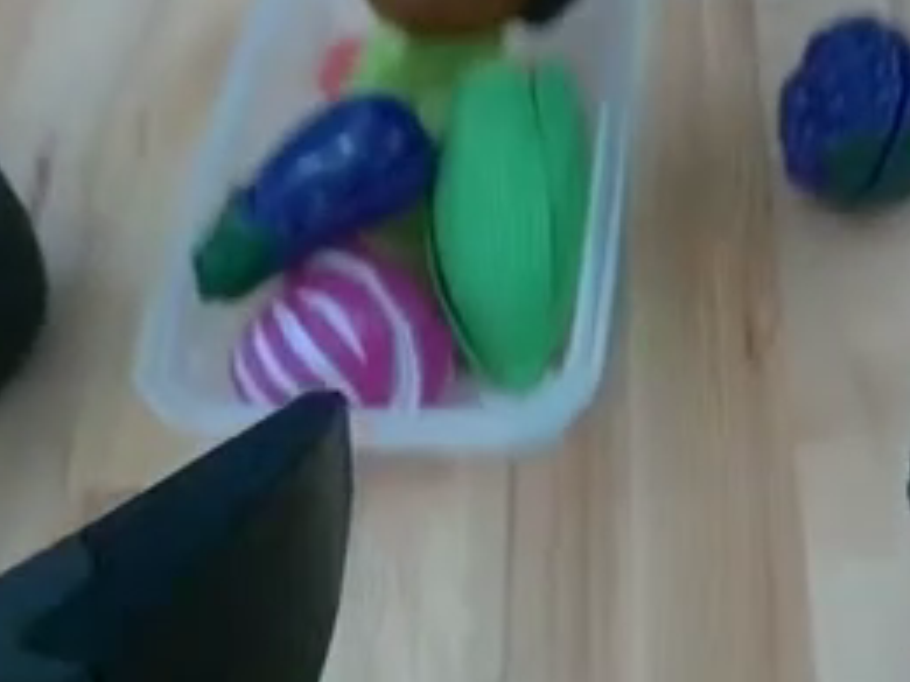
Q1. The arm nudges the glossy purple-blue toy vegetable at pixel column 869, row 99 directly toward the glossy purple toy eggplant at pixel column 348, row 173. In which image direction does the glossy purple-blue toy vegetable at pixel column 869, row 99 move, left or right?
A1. left

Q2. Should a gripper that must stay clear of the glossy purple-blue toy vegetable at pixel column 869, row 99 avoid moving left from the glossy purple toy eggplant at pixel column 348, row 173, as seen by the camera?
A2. no

